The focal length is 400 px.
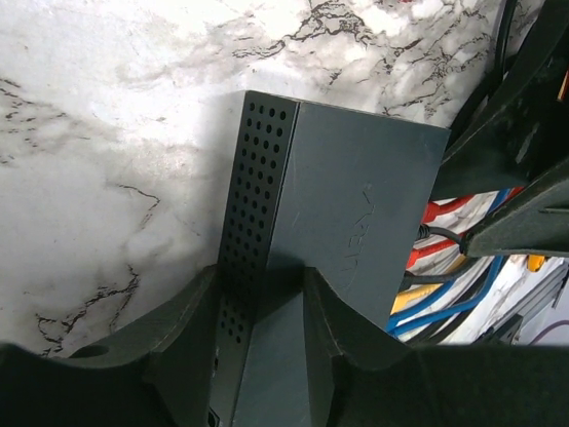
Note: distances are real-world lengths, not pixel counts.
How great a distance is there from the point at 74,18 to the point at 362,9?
0.105 metres

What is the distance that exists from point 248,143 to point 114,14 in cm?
5.3

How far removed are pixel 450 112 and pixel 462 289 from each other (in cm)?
16.2

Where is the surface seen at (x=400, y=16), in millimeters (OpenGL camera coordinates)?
(49, 83, -171)

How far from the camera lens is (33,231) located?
0.340 feet

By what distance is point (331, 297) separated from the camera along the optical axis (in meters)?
0.110

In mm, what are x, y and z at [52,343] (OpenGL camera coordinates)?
(-70, -39, -118)

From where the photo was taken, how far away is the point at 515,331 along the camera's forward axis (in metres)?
0.563

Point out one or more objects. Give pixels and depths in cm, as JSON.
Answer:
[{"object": "switch", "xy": [358, 190], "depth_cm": 15.3}]

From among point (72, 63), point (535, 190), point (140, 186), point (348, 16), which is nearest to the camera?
point (72, 63)

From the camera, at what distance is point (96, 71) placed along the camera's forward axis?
101 millimetres

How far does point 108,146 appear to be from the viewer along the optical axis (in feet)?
0.358

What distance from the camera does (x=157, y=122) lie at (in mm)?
116

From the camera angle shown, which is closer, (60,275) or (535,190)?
(60,275)

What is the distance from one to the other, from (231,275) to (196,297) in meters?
0.038

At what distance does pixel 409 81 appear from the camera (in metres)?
0.192

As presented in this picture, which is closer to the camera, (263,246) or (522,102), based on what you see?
(263,246)

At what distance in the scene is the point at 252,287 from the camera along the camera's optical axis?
0.139 meters
